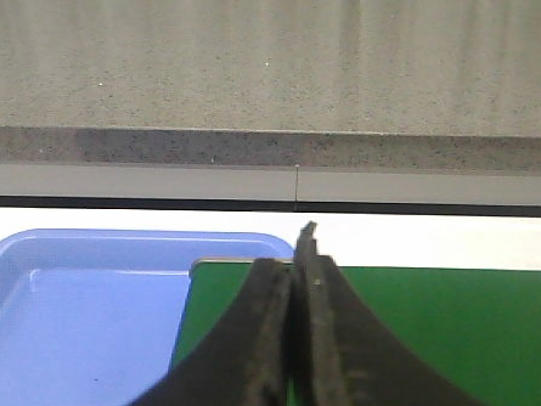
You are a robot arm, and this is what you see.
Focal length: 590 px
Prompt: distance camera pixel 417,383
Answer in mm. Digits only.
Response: 72

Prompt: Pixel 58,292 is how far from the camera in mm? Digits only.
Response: 522

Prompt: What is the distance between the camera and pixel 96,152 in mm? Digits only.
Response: 597

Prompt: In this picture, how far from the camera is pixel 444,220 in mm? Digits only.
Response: 614

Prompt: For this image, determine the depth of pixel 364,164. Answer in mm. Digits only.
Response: 591

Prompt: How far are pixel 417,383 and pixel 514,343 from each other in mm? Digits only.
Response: 341

